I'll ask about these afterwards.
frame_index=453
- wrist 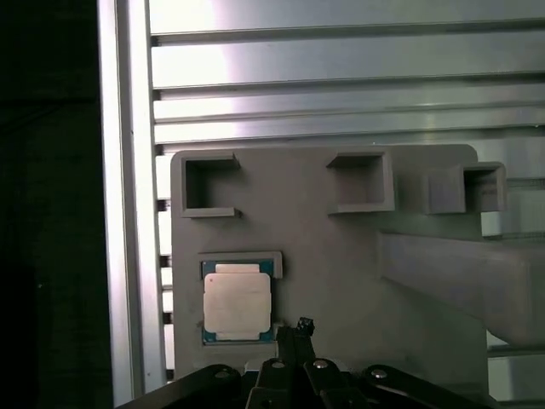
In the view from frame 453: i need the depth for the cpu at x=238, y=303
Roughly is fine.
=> 22 cm
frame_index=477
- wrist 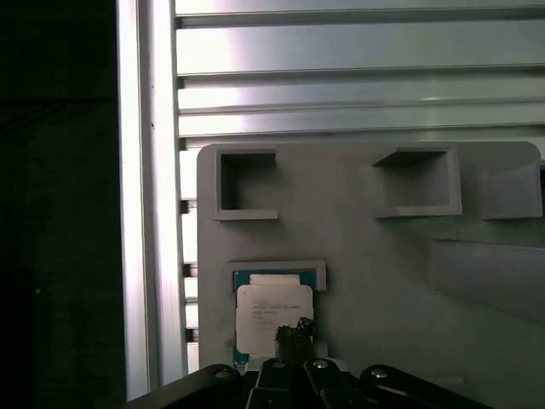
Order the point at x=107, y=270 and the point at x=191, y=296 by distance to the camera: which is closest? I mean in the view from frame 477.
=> the point at x=191, y=296
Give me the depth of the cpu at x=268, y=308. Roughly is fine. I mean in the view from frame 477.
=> 19 cm
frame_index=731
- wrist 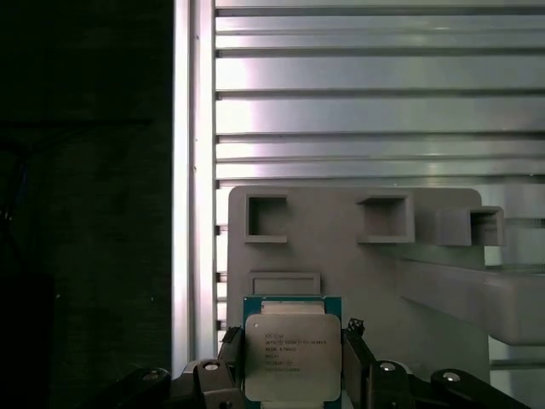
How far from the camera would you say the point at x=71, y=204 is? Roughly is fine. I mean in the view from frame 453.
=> 107 cm
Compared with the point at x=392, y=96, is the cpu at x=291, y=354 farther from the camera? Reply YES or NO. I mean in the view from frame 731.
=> NO
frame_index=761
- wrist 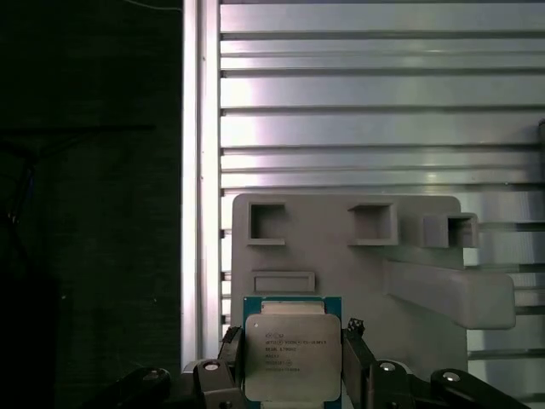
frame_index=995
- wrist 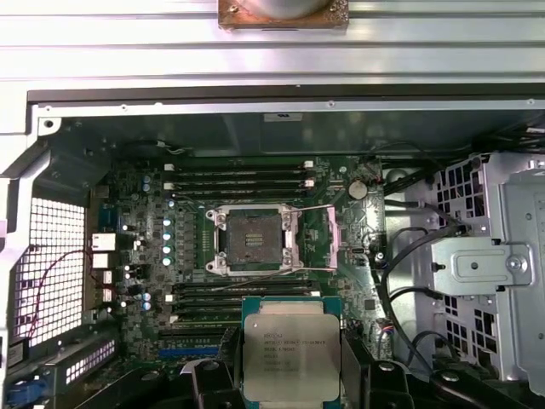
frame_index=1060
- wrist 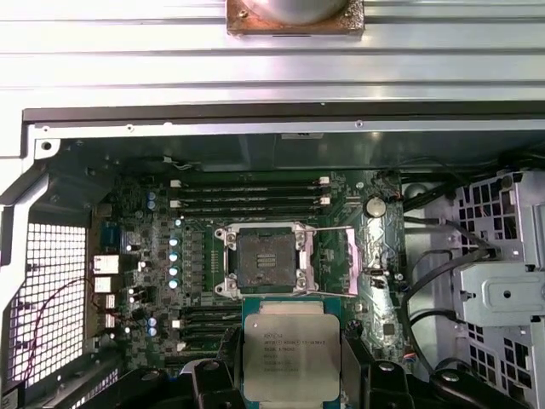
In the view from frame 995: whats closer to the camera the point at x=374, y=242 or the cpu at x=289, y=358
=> the cpu at x=289, y=358
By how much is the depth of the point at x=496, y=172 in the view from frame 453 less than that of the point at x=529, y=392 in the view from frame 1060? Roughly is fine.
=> 7 cm
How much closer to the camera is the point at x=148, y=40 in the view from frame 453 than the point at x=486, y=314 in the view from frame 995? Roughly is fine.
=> 5 cm
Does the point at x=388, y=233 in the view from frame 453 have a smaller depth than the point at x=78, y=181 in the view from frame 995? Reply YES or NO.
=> YES
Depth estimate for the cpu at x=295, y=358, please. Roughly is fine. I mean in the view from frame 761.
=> 15 cm
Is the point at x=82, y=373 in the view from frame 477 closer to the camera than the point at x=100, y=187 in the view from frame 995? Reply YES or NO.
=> NO
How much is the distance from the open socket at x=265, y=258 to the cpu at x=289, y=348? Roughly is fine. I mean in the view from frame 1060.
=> 19 cm
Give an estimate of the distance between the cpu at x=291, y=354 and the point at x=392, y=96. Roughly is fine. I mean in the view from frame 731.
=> 25 cm
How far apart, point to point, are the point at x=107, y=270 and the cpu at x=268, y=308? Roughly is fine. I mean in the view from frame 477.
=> 99 cm
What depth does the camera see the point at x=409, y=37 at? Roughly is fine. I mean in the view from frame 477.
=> 22 cm
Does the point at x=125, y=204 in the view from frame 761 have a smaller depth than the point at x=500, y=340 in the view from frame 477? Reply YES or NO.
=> NO
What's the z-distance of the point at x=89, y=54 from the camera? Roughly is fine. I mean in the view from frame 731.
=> 116 cm
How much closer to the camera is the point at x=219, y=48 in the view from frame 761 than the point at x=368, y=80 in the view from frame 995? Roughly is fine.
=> 6 cm
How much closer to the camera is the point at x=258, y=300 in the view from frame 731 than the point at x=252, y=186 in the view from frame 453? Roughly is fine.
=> 8 cm
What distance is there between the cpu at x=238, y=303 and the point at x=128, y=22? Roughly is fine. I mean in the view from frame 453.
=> 22 cm
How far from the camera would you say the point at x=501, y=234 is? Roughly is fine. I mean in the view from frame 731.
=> 25 cm
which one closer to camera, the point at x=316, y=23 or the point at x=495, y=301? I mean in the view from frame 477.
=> the point at x=495, y=301
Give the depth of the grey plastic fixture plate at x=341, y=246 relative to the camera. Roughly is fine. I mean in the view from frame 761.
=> 31 cm
